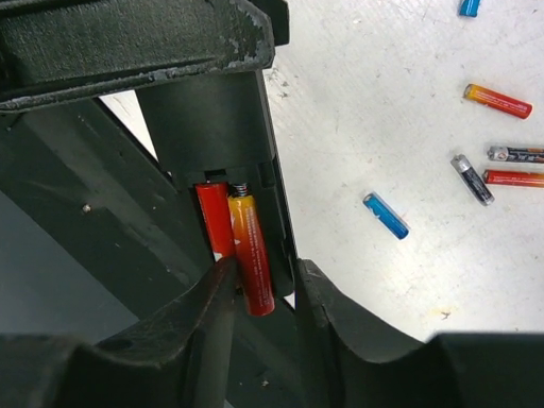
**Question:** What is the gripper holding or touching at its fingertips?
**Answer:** a battery

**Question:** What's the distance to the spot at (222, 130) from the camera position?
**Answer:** It's about 12.2 cm away.

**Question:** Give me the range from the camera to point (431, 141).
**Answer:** 30.0 cm.

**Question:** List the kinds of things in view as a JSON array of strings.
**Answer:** ["batteries", "black battery holder", "black gripper fingers", "white surface"]

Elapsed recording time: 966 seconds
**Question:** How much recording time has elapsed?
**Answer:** 966 seconds

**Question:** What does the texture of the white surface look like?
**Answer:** speckled with small dark marks

